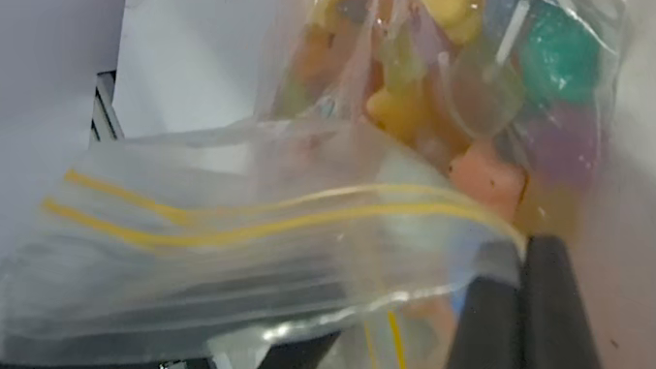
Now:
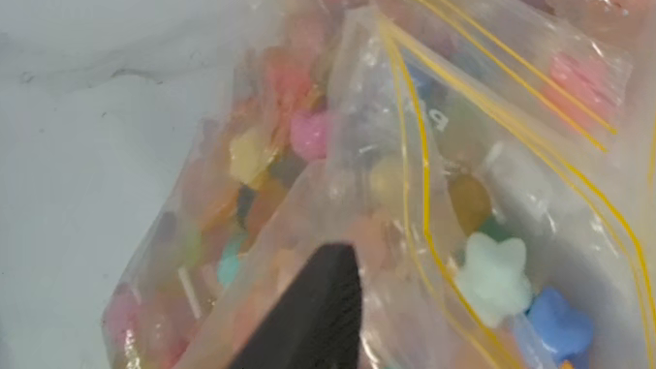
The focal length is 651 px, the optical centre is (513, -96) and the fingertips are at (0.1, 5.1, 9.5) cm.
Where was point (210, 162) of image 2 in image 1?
[291, 11]
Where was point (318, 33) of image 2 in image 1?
out of view
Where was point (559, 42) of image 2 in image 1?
out of view
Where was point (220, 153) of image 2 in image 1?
[296, 1]
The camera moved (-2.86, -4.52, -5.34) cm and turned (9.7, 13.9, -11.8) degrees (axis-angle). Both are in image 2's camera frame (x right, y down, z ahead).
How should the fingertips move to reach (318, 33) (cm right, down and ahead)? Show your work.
Same point in image 1: out of view, so can't triangulate
Depth ≈ 26.8 cm
Right of the camera ≈ -8.0 cm
Down from the camera ≈ 4.9 cm
Offset = (right, down, depth) − fingertips = (-8.0, 4.9, 26.8) − (0.1, 5.1, 9.5) = (-8.1, -0.2, 17.3) cm
Would closing now pinch that exact spot? no
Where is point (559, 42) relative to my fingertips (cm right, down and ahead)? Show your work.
Same point in image 1: out of view, so can't triangulate
Depth ≈ 21.3 cm
Right of the camera ≈ 1.5 cm
Down from the camera ≈ 4.2 cm
Offset = (right, down, depth) − fingertips = (1.5, 4.2, 21.3) − (0.1, 5.1, 9.5) = (1.4, -0.9, 11.8) cm
Would closing now pinch that exact spot? no
